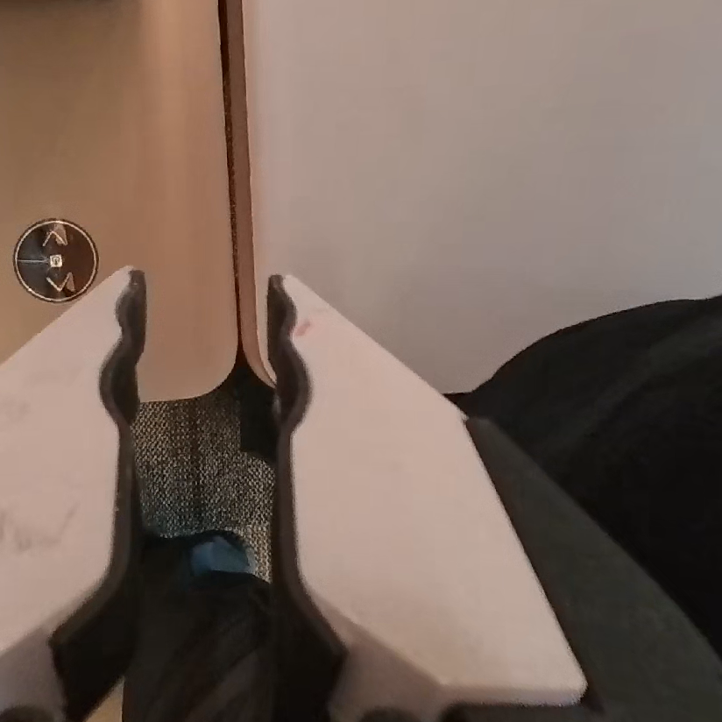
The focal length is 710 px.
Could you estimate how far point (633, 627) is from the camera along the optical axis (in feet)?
0.251

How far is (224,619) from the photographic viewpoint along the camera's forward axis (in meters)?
0.499

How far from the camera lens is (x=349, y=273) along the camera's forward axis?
0.283 m

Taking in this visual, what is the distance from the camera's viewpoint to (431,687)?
67 millimetres

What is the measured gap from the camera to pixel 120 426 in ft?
0.319

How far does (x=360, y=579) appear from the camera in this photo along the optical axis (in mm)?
75

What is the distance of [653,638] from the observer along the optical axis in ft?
0.249

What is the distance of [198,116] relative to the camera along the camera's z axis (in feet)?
0.961
